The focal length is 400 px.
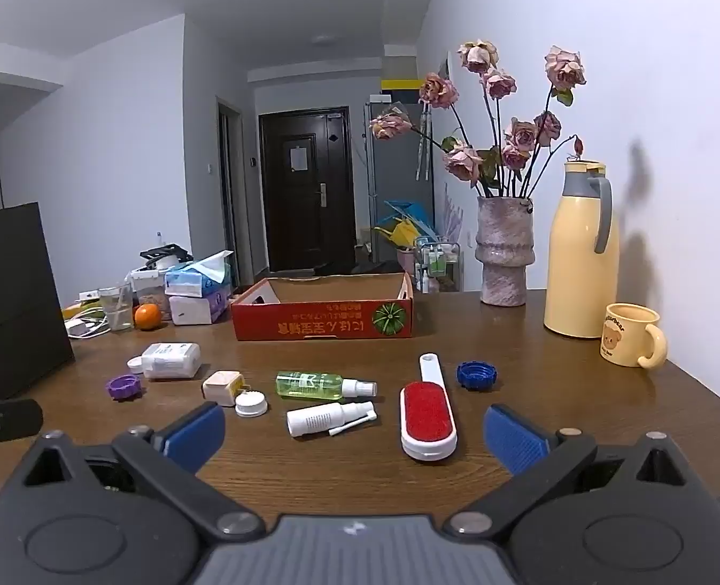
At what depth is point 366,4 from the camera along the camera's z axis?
2799 mm

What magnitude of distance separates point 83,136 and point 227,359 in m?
3.358

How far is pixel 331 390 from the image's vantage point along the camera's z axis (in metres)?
0.479

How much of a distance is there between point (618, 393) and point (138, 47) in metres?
3.772

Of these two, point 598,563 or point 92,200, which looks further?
point 92,200

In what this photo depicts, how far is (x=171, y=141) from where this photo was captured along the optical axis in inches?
108.06

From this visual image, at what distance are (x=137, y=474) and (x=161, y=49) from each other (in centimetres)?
359.3

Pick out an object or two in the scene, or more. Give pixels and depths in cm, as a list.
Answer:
- tabletop (569, 354): 57.7 cm

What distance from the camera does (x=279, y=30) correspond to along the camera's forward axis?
3.261 meters

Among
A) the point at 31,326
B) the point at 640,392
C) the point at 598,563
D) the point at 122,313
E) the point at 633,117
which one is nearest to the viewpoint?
the point at 598,563

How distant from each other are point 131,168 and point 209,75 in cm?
120.7

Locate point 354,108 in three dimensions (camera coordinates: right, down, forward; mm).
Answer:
(-71, -2351, 4702)

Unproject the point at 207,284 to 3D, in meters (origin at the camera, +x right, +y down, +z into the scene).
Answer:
(-0.328, -0.019, 0.814)

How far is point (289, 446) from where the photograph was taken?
399 millimetres

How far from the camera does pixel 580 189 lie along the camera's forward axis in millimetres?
598

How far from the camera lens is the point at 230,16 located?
108.36 inches

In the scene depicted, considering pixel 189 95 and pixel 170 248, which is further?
pixel 189 95

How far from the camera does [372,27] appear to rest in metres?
3.329
